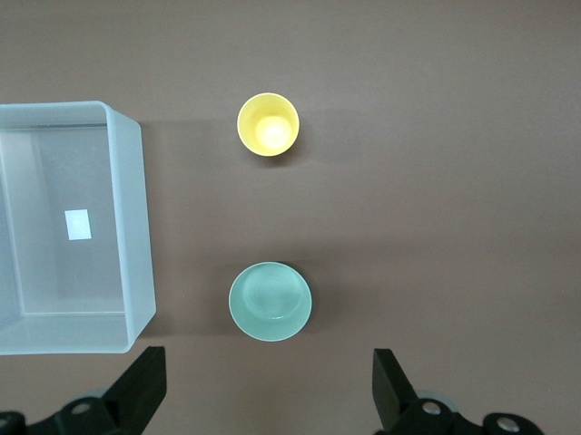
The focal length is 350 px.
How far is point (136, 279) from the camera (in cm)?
48.4
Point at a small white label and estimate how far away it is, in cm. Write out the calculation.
Pixel: (77, 217)
Edge pixels: (75, 211), (80, 239)
Span in the image = √((80 − 75)² + (239 − 211)²) = 28 px
Real span ≈ 4.5 cm
Depth = focal length × real span ÷ span in the image = 350 × 4.5 ÷ 28 = 56.2 cm
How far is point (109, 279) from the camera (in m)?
0.552
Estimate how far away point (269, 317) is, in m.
0.556
